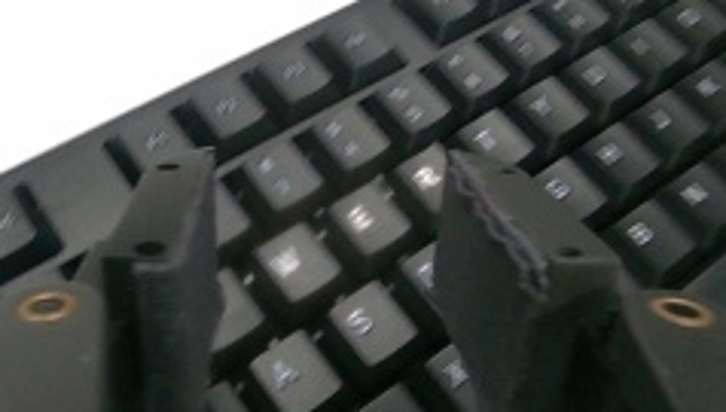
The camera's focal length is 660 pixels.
How long would a straight line from the black plastic keyboard at pixel (489, 132) to the spot at pixel (120, 184) be? Use centimetres. Format: JSON
=> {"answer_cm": 8.5}
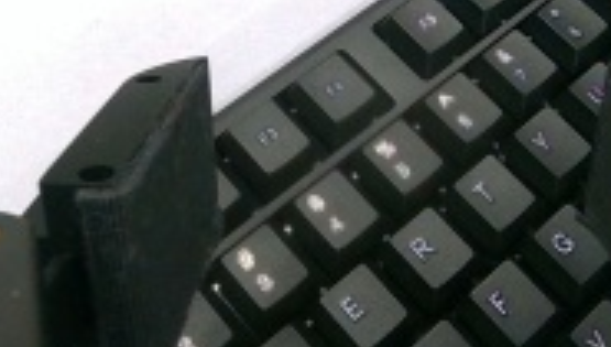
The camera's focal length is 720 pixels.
How long would a straight line from the keyboard at pixel (516, 196) to the spot at pixel (288, 77) be? Use centimetres. Format: JSON
=> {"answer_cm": 5.8}
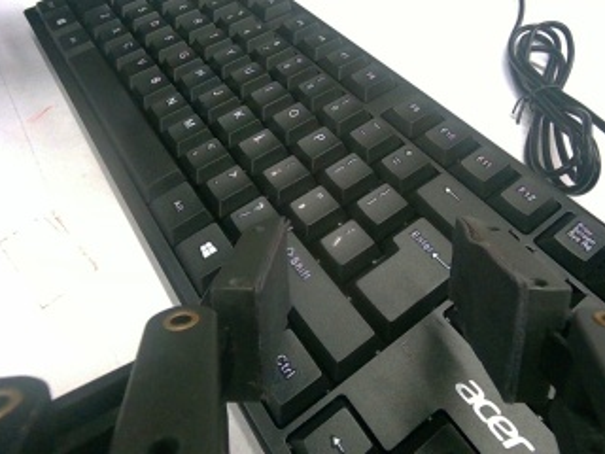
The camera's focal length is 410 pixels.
How long would a straight line from the spot at pixel (500, 350) to the spot at pixel (328, 82) be? Use centimetres. Format: JSON
=> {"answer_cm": 14.0}
